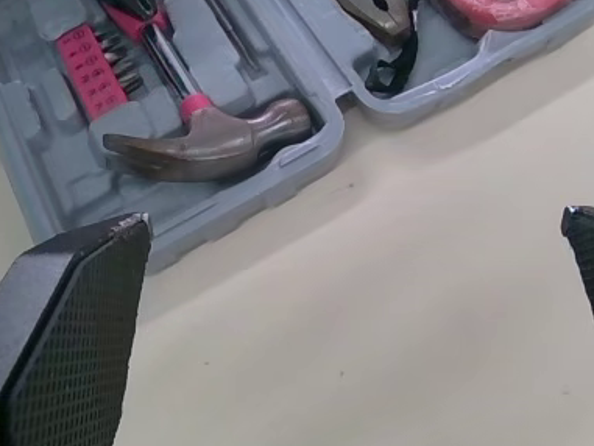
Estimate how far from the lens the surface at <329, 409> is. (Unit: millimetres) About 208 millimetres.
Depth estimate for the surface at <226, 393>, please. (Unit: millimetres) About 213 millimetres.
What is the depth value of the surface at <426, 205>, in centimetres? About 22.8 centimetres.
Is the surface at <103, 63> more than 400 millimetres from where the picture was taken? No.
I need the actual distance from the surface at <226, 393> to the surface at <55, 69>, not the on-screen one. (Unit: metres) About 0.147 metres.
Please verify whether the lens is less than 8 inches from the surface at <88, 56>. No.
